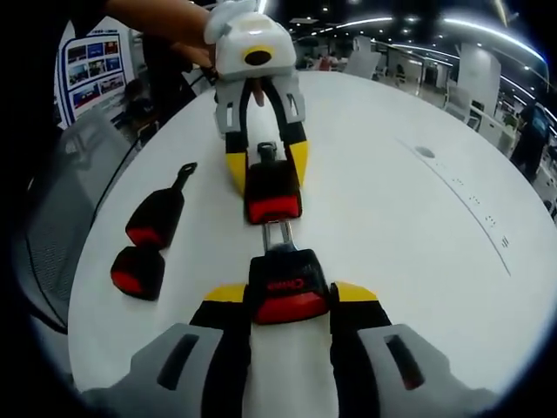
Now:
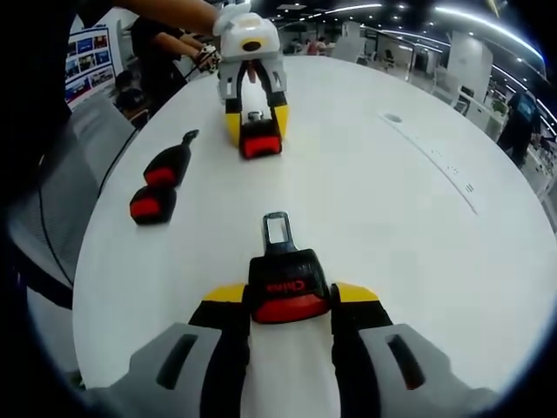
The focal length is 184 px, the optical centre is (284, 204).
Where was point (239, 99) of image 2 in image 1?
[244, 132]
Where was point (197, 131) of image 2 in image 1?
[195, 165]
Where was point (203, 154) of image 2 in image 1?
[200, 198]
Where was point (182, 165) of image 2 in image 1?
[172, 219]
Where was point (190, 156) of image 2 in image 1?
[183, 204]
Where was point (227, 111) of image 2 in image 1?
[228, 150]
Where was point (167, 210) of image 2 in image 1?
[153, 287]
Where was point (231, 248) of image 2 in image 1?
hidden
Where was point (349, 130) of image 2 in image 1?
[382, 171]
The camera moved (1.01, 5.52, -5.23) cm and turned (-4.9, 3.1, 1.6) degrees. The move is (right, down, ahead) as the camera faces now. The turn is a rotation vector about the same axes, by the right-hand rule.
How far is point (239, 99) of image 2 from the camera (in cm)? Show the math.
Same point in image 1: (244, 132)
Lens distortion: too large to triangulate
Depth ≈ 22.0 cm
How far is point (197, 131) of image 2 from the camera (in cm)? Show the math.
Same point in image 1: (195, 165)
Lens distortion: too large to triangulate
Depth ≈ 29.5 cm
